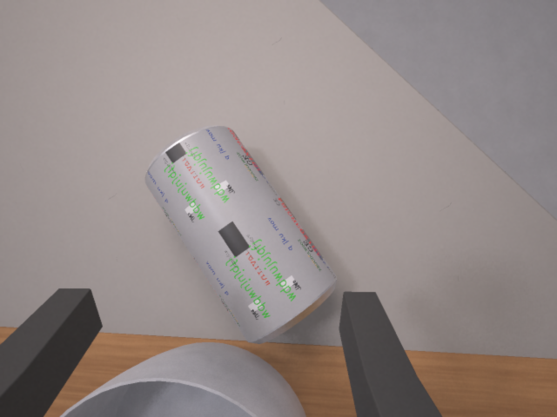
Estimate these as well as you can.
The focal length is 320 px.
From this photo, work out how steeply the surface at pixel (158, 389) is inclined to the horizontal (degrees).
0 degrees
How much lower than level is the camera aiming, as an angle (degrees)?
82 degrees
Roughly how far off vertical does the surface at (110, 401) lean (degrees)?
9 degrees
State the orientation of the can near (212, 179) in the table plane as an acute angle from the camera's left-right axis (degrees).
55 degrees
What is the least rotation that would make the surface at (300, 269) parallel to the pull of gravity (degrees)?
53 degrees
